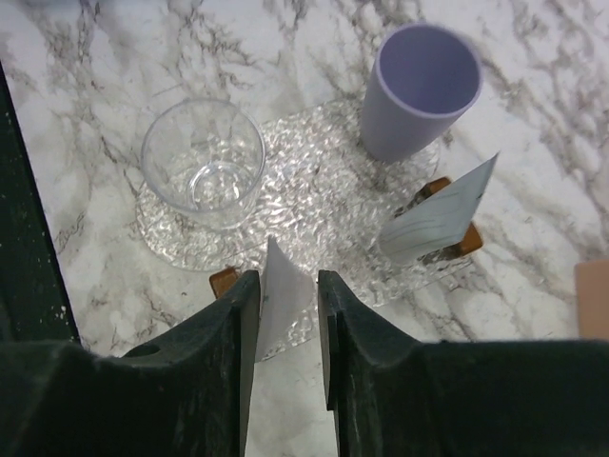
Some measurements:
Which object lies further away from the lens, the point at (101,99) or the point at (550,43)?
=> point at (550,43)
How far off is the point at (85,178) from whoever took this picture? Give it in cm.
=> 33.7
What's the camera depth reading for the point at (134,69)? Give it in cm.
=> 36.6
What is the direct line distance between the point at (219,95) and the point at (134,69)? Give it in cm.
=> 8.8
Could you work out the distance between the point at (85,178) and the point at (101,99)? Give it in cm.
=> 8.1
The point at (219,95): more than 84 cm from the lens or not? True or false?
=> False.
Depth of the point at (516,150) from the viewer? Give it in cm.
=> 37.7
